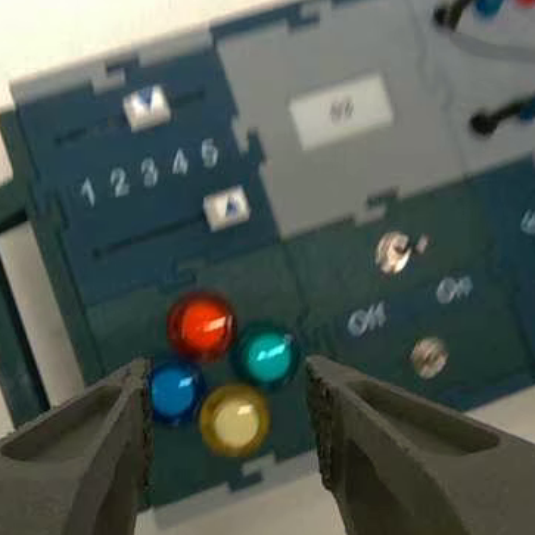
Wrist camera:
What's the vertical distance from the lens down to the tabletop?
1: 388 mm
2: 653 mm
1
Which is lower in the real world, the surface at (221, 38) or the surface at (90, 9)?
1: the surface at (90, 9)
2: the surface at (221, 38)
1
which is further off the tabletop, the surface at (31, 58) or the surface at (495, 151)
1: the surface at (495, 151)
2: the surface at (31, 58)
1
